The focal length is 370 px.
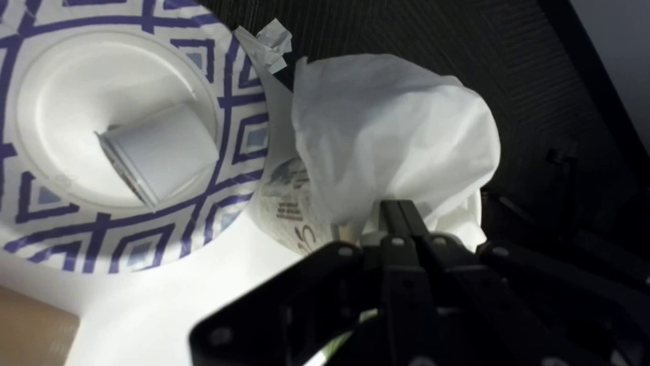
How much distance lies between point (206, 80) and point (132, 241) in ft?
0.32

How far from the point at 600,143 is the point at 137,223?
191.7cm

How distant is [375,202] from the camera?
165 millimetres

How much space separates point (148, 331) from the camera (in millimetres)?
237

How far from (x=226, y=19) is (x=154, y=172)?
0.90 m

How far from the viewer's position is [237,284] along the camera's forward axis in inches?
10.01

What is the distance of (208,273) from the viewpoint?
9.65 inches

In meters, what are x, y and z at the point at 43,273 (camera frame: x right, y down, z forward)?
(-0.159, 0.050, 0.208)

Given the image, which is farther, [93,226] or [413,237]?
[93,226]

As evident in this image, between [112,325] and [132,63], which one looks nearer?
[132,63]

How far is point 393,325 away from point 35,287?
8.64 inches

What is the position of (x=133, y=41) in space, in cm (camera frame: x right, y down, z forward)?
(-10.4, -7.6, 19.9)

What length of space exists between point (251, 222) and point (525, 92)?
1.44 metres

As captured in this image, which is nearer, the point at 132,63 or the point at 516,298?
the point at 516,298

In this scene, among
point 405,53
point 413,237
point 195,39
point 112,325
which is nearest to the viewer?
point 413,237

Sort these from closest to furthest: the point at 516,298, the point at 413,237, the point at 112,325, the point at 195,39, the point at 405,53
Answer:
the point at 516,298
the point at 413,237
the point at 195,39
the point at 112,325
the point at 405,53

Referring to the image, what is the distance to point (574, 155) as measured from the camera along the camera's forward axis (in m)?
1.55

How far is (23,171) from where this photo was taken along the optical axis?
189 mm

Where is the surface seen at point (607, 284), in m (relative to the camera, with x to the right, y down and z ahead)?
(0.078, 0.028, 0.104)

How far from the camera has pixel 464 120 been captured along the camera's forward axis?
0.16m

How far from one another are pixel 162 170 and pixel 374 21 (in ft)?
3.49

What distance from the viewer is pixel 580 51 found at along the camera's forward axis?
4.665ft

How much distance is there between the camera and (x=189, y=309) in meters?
0.24
